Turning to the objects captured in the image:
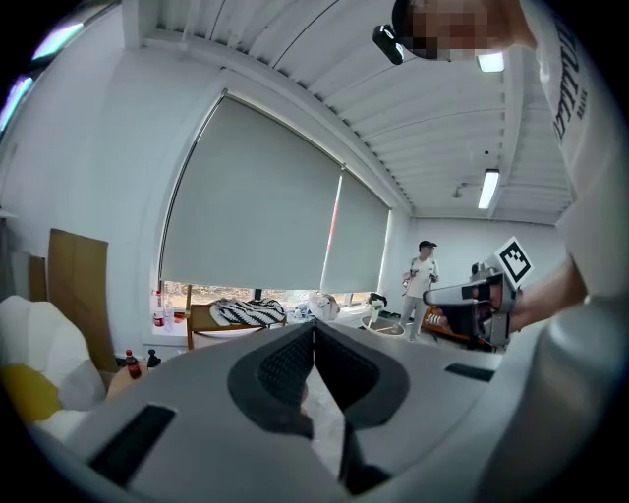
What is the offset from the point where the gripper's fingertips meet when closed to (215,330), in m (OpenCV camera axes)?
(-0.602, 0.437, 0.630)

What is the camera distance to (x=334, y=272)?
209.1 centimetres

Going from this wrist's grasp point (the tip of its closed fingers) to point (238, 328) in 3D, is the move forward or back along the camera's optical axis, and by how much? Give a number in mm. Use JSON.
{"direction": "forward", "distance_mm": 704}

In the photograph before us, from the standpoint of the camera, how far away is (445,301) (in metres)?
0.180

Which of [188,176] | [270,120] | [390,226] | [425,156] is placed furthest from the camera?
[390,226]

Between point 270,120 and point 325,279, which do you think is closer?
point 270,120

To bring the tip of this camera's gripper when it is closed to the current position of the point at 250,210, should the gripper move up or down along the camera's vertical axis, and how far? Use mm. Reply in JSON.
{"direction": "up", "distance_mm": 418}

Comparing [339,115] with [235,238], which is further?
[339,115]

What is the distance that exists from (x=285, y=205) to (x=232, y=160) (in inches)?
26.62

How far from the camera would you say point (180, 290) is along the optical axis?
1.272 m

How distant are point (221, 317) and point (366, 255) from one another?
2.337 m

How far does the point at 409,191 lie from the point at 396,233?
3.167 ft

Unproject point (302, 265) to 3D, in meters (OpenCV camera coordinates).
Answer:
(-0.135, 0.186, 1.728)

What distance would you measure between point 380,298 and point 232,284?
8.292 ft

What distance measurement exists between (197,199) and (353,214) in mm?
1995

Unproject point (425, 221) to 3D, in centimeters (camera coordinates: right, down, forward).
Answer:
(285.5, -73.1, 325.4)

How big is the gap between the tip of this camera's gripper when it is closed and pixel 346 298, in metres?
2.565

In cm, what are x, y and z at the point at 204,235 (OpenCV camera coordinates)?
(-90.4, -12.2, 107.1)

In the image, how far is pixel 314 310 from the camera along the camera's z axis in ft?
5.644

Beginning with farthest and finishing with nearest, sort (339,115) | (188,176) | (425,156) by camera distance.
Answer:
(425,156)
(339,115)
(188,176)

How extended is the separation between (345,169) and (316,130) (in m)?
0.742

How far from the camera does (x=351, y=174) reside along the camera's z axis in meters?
2.108

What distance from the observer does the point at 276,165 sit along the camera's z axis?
1391 mm

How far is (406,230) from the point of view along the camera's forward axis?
333.5 cm

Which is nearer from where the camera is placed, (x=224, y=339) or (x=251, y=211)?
(x=224, y=339)

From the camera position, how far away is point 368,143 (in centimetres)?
180.6

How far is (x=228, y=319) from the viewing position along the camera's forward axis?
815 millimetres
